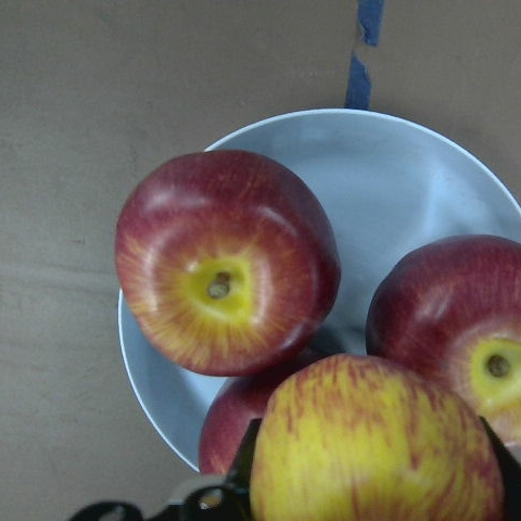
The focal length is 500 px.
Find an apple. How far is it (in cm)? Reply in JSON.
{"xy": [377, 446], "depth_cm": 11.0}
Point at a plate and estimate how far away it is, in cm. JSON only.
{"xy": [415, 175], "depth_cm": 20.9}
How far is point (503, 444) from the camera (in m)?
0.132
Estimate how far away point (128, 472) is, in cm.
25.5
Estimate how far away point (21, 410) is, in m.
0.247
